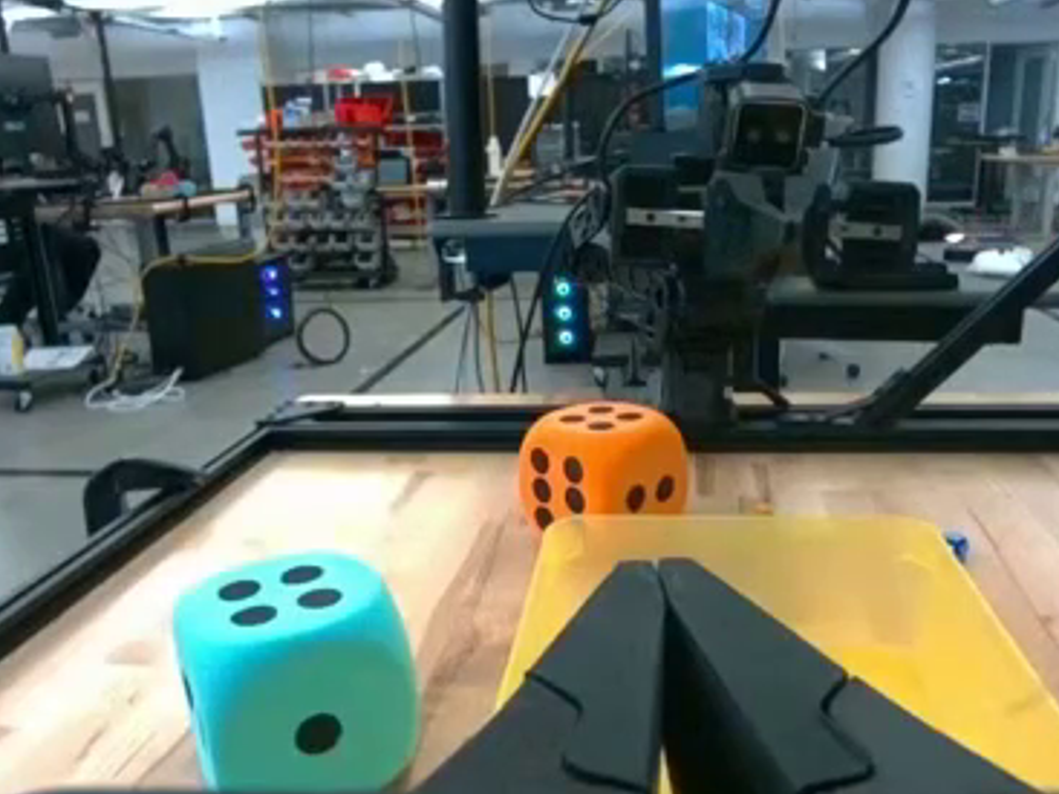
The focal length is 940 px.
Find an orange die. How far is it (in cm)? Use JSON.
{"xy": [601, 451], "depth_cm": 55.3}
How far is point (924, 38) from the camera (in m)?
4.841
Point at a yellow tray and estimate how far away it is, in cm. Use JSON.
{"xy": [864, 584], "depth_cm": 47.4}
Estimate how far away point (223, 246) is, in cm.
492.2
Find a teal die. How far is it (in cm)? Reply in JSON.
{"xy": [298, 679], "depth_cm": 34.3}
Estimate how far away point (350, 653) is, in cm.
35.1
